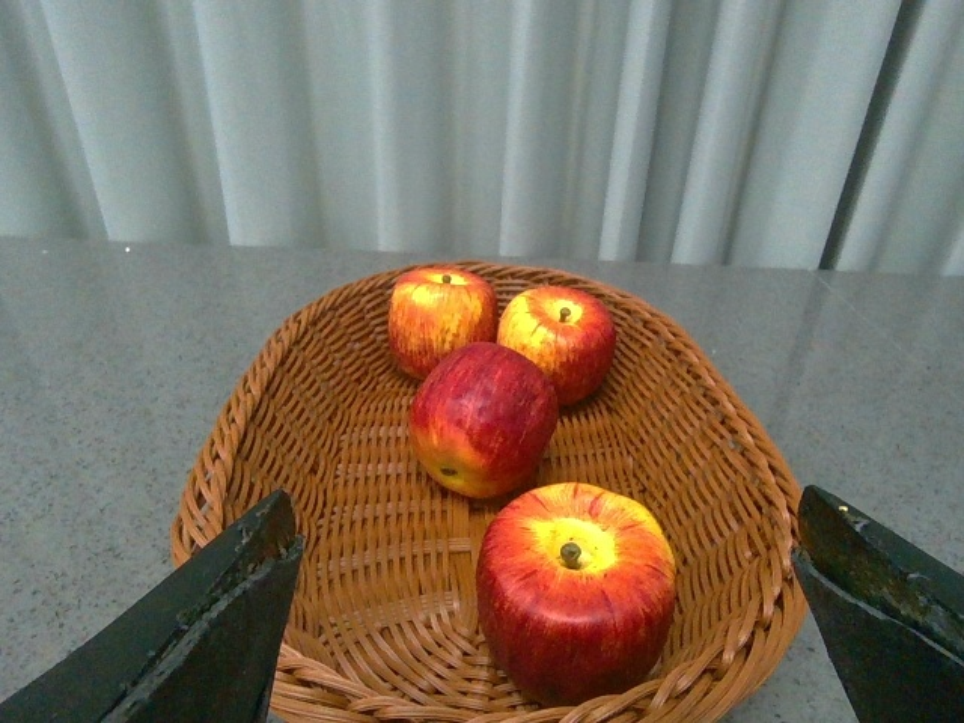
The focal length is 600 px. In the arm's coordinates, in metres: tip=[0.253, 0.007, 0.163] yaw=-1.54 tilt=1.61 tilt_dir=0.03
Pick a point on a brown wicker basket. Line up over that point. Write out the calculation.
Brown wicker basket: pixel (383, 639)
Spot straight below the gripper: below the image
Gap right in the image ~ -0.041 m
Gap up in the image ~ 0.077 m
Image right, in the arm's axes = (cos(yaw), sin(yaw)) = (cos(-1.54), sin(-1.54)) = (0.031, -1.000)
Image up, in the arm's axes = (-sin(yaw), cos(yaw)) = (1.000, 0.031)
Move = gap right * image right + gap up * image up = -0.041 * (0.031, -1.000) + 0.077 * (1.000, 0.031) = (0.076, 0.043) m
Goal = tip + move = (0.253, 0.007) + (0.076, 0.043) = (0.329, 0.050) m
Distance to move = sqrt(0.076**2 + 0.043**2) = 0.087 m
Lined up to begin with (within 0.02 m)? 0.087 >= 0.02, so no
